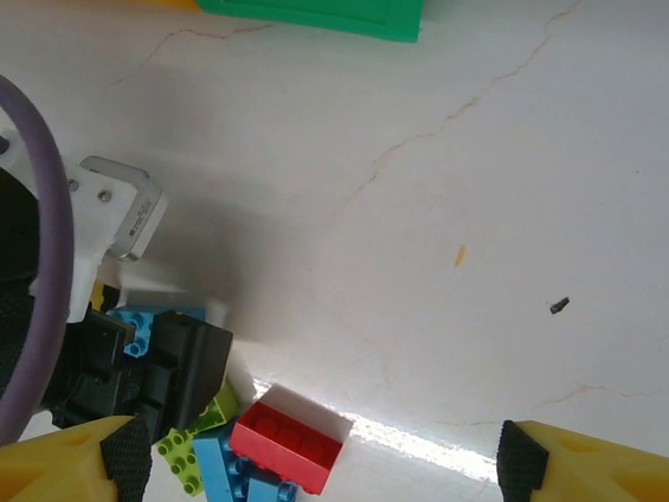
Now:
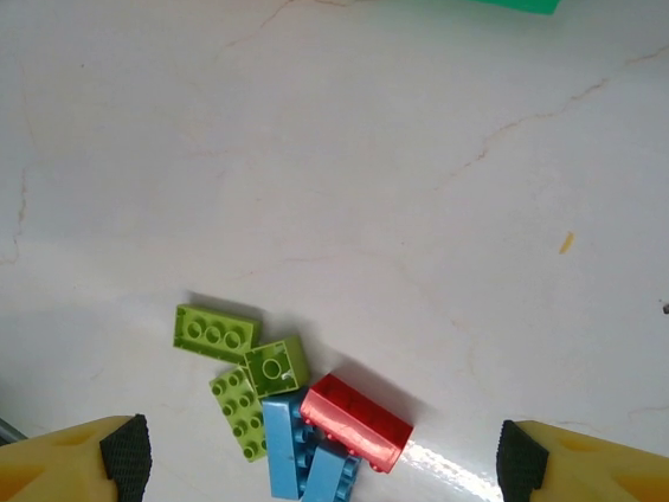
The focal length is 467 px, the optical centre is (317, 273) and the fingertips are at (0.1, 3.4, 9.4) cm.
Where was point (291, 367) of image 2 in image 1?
[217, 403]
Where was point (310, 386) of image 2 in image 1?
[237, 419]
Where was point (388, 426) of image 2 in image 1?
[316, 448]
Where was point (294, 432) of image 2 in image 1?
[227, 466]
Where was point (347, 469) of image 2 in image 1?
[282, 494]
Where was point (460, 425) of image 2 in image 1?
[386, 437]
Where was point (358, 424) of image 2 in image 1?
[286, 451]
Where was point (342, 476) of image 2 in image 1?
out of view
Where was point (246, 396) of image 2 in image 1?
[179, 433]
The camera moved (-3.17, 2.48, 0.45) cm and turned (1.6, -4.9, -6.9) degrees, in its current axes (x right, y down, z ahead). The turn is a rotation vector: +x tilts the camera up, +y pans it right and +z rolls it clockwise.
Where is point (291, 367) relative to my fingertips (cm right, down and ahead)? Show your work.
Same point in image 1: (217, 403)
Lens distortion: small
With the camera's turn undone = (217, 403) rotated by (-1.6, 4.9, 6.9) degrees = (242, 404)
Parallax in x = 242 − 291 = -49 px
Pixels from centre = 242 − 317 = -75 px
Depth = (focal length × move right − pixels from centre × move ahead) ÷ parallax = (467 × (-3.17) − (-75) × 0.45) ÷ (-49) = (-1480.39 − (-33.75)) ÷ (-49) = -1446.64 ÷ (-49) = 29.5 cm
Right of the camera = (x − centre x) × depth ÷ focal length = (291 − 317) × 29.5 ÷ 467 = -1.6 cm
Down from the camera = (y − centre y) × depth ÷ focal length = (367 − 273) × 29.5 ÷ 467 = 5.9 cm
Offset = (right, down, depth) − fingertips = (-1.6, 5.9, 29.5) − (0.1, 3.4, 9.4) = (-1.7, 2.5, 20.1) cm
Between the fingers? no
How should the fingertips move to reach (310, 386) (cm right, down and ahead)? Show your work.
Same point in image 1: (237, 419)
Lens distortion: small
With the camera's turn undone = (237, 419) rotated by (-1.6, 4.9, 6.9) degrees = (259, 423)
Parallax in x = 259 − 310 = -51 px
Pixels from centre = 259 − 317 = -58 px
Depth = (focal length × move right − pixels from centre × move ahead) ÷ parallax = (467 × (-3.17) − (-58) × 0.45) ÷ (-51) = (-1480.39 − (-26.1)) ÷ (-51) = -1454.29 ÷ (-51) = 28.5 cm
Right of the camera = (x − centre x) × depth ÷ focal length = (310 − 317) × 28.5 ÷ 467 = -0.4 cm
Down from the camera = (y − centre y) × depth ÷ focal length = (386 − 273) × 28.5 ÷ 467 = 6.9 cm
Offset = (right, down, depth) − fingertips = (-0.4, 6.9, 28.5) − (0.1, 3.4, 9.4) = (-0.5, 3.5, 19.1) cm
Between the fingers? no
